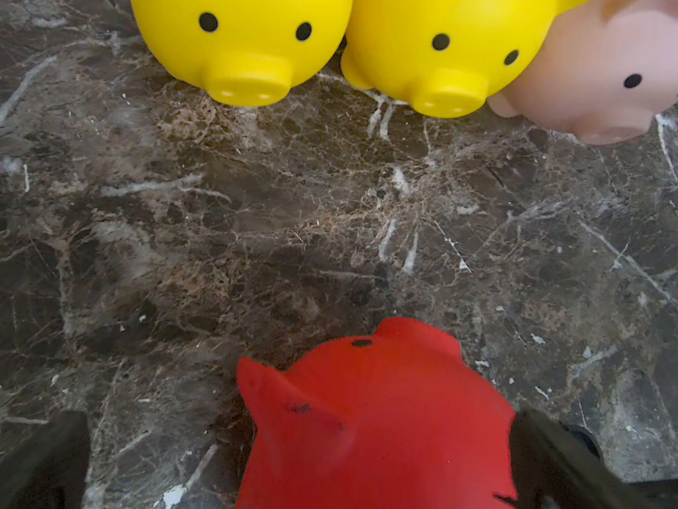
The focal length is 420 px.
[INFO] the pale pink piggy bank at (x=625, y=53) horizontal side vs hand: right
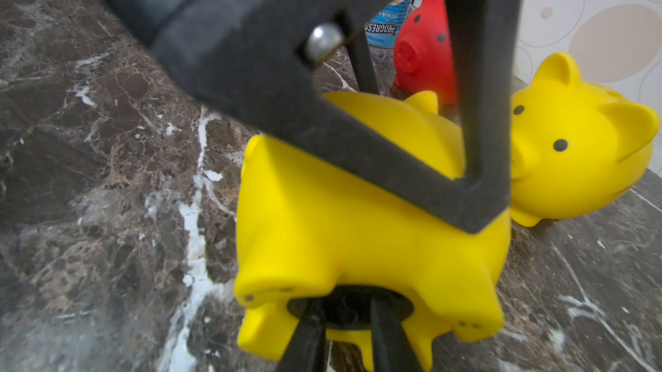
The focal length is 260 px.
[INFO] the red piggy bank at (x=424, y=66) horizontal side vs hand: right
